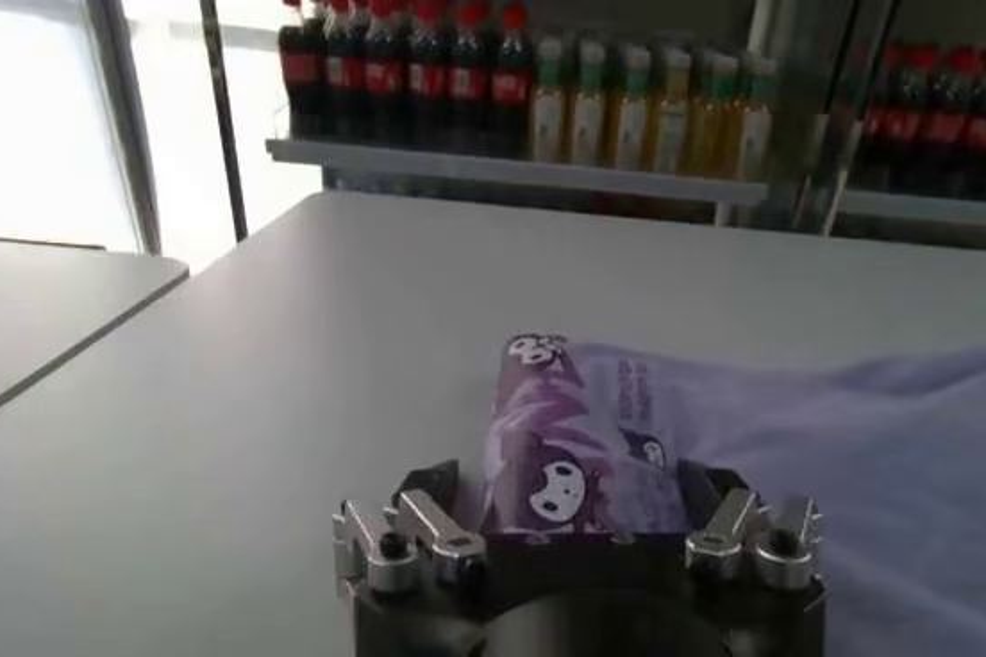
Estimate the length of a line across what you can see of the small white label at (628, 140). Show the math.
Physical size ~ 11.2 cm
Edge pixels: (625, 169), (634, 102)
Size in the image = sqrt((634 - 625)**2 + (169 - 102)**2) = 68 px
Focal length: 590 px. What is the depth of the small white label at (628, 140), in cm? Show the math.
Depth = focal length * physical size / size in the image = 590 * 11.2 / 68 = 97.2 cm
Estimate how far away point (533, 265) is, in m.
0.43
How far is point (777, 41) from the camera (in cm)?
109.2
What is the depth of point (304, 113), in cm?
103.5
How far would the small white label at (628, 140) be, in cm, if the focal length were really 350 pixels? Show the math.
Depth = focal length * physical size / size in the image = 350 * 11.2 / 68 = 57.6 cm
